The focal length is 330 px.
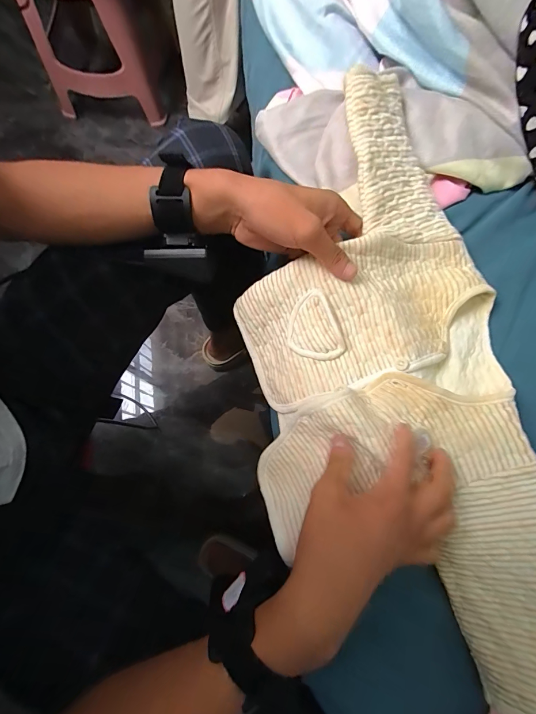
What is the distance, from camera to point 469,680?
0.252m

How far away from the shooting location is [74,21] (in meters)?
1.198

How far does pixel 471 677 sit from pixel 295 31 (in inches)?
27.81

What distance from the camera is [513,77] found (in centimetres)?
37.3

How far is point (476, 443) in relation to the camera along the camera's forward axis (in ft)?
0.962

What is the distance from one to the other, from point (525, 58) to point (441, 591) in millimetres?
515

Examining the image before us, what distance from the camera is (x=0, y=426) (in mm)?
352

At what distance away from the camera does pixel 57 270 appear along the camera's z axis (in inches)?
14.89

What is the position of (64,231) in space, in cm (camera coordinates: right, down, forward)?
(-20.2, -12.1, 34.8)

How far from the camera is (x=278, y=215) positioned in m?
0.292

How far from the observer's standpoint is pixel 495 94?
0.384 m

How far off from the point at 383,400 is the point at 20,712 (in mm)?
417

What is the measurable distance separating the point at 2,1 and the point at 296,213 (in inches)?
64.20

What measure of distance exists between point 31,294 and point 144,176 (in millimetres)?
183

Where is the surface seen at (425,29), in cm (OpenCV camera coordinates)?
(16.6, -34.0, 38.8)

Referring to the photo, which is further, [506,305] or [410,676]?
[506,305]

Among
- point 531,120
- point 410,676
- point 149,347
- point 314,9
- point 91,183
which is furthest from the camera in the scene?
point 149,347

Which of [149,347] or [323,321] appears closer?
[323,321]

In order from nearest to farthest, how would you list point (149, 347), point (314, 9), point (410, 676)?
1. point (410, 676)
2. point (314, 9)
3. point (149, 347)

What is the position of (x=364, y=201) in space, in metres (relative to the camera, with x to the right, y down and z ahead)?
(0.093, -0.146, 0.337)

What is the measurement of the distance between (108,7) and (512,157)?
998 mm

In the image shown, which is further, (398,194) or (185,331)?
(185,331)

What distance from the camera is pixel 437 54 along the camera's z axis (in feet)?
1.294
